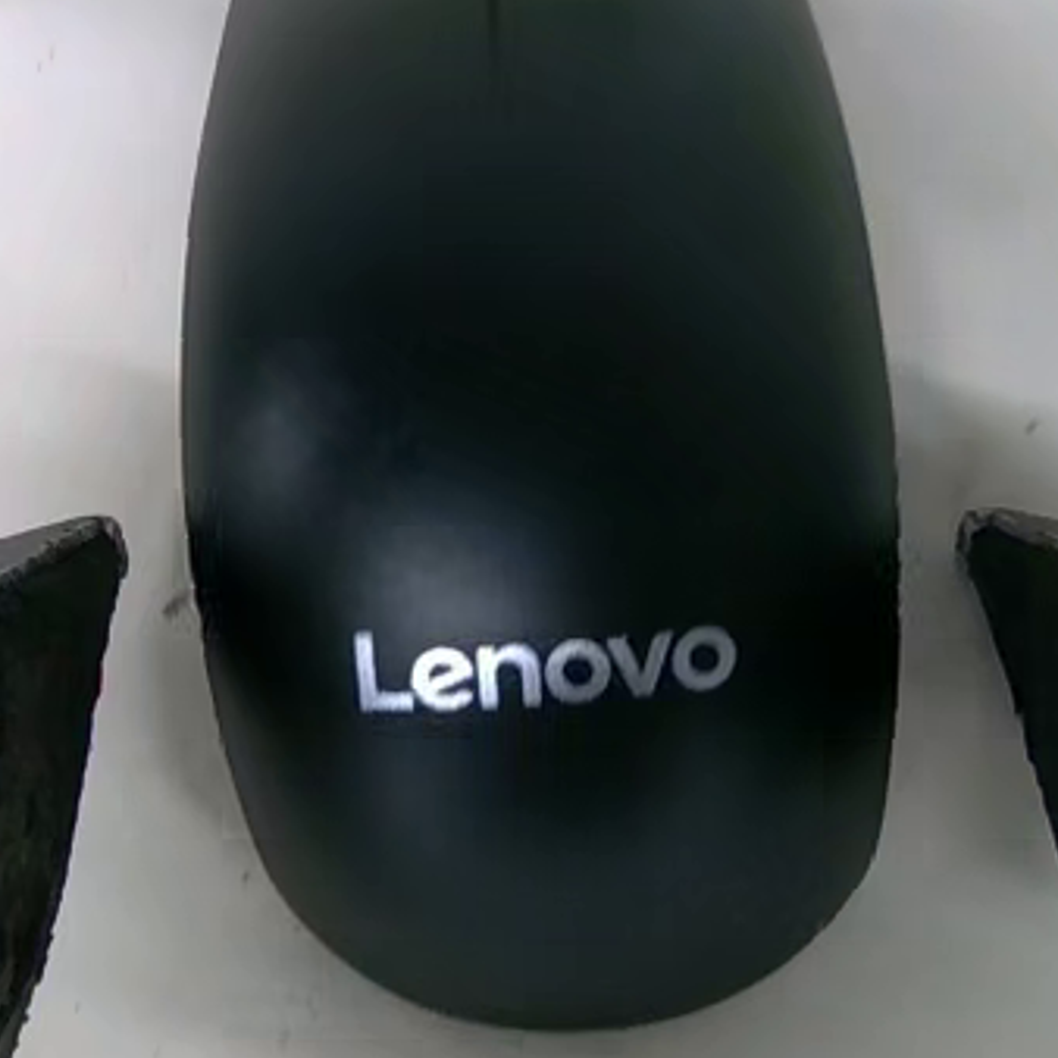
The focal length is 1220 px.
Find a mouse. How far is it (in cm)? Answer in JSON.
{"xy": [536, 433], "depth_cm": 8.5}
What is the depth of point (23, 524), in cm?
11.5
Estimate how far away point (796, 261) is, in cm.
9.3
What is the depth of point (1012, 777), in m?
0.095
